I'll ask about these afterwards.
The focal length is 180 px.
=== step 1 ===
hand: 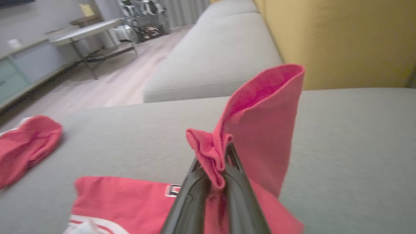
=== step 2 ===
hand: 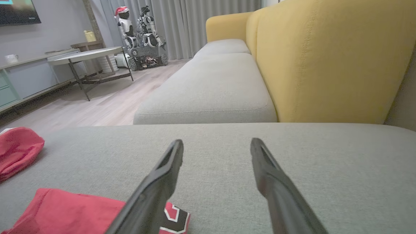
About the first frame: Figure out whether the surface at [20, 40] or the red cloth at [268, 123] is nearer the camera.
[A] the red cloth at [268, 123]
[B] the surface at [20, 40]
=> [A]
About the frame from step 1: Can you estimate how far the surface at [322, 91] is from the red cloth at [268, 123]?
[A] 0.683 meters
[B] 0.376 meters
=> [B]
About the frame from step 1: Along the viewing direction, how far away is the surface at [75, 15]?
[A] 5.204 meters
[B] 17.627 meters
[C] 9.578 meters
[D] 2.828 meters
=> [D]
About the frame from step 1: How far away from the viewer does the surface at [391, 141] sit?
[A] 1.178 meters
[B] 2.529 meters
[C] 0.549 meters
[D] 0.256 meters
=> [D]
